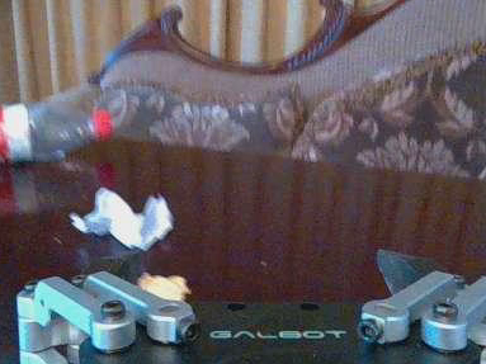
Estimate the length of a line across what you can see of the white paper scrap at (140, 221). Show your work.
Physical size ≈ 6.7 cm
Opposite edges: (89, 213), (171, 226)
Size in pixels = √((171 - 89)² + (226 - 213)²) = 83 px
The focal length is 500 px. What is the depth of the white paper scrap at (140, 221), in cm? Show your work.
Depth = focal length × physical size / size in pixels = 500 × 6.7 / 83 = 40.4 cm
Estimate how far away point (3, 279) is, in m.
0.351
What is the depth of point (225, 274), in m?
0.361
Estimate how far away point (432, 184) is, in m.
0.518
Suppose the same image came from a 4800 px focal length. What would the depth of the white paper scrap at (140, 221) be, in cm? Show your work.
Depth = focal length × physical size / size in pixels = 4800 × 6.7 / 83 = 387.5 cm
